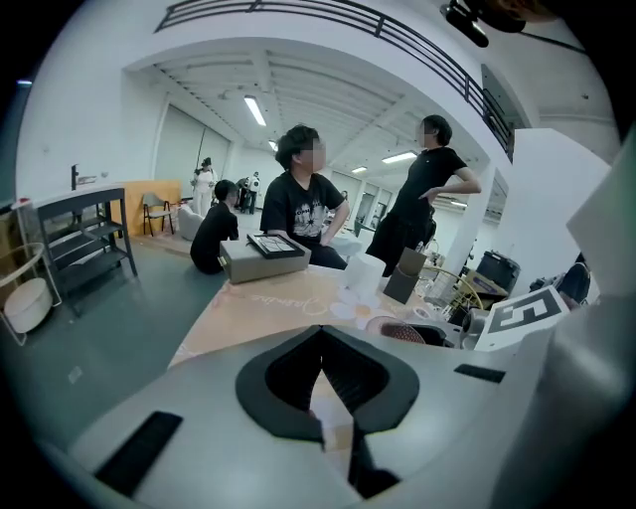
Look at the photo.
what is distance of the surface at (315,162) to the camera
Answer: 0.714 metres
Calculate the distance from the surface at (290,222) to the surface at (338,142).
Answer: 4.034 metres
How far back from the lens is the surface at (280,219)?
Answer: 0.735 metres
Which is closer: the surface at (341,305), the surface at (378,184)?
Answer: the surface at (341,305)
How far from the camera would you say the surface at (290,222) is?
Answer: 0.816 metres
